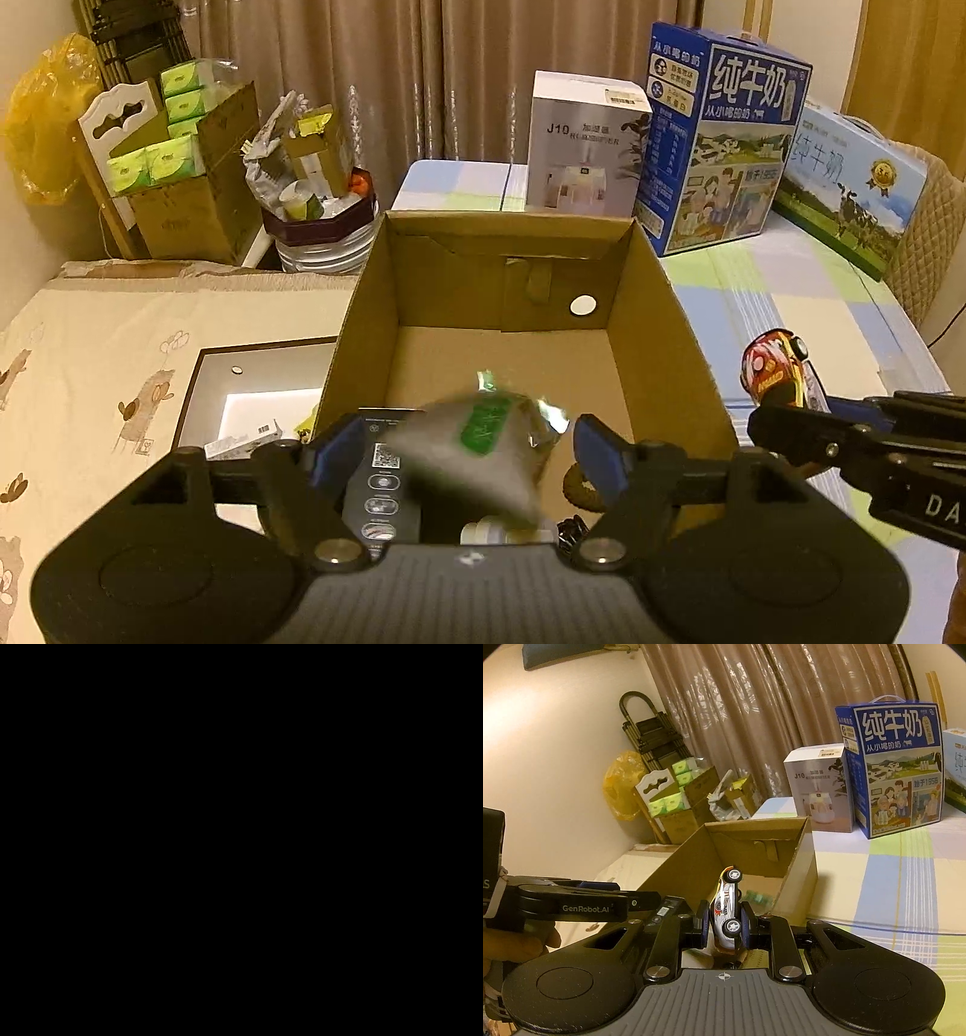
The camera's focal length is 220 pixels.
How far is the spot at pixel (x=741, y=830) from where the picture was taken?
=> 41 centimetres
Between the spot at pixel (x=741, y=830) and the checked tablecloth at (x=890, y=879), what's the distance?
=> 29 centimetres
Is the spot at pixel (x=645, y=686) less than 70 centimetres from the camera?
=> nope
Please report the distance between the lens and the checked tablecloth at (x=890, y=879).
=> 31 centimetres
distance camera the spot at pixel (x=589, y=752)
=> 131 centimetres
